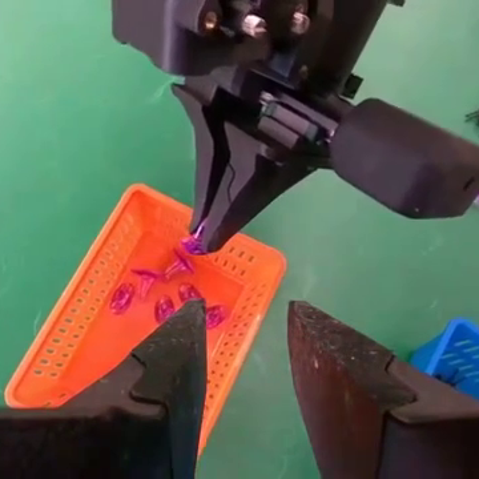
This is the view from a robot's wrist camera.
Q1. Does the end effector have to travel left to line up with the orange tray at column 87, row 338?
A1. Yes.

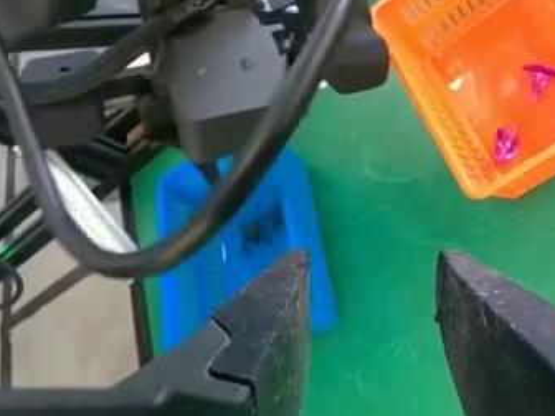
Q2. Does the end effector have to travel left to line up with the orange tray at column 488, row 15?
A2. No.

